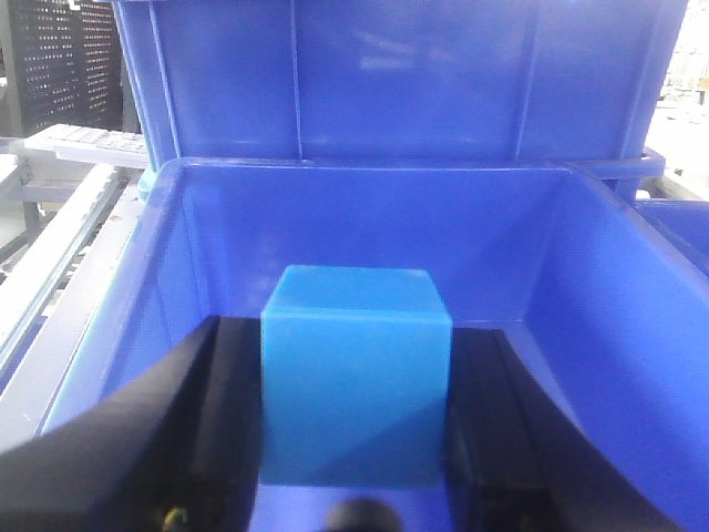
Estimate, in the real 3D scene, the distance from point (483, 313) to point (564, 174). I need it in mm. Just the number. 147
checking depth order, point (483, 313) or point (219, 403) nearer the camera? point (219, 403)
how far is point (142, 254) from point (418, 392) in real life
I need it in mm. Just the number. 273
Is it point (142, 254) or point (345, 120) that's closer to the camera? point (142, 254)
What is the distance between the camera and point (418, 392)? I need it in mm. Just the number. 102
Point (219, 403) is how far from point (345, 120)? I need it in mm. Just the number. 398
